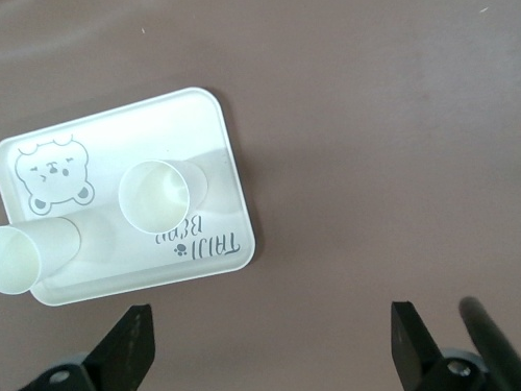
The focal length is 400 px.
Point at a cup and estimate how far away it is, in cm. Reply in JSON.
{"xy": [21, 253], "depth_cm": 45.5}
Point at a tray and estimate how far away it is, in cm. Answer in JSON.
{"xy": [60, 170], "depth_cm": 50.8}
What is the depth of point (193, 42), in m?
0.470
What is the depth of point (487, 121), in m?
0.437
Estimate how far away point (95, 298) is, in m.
0.520
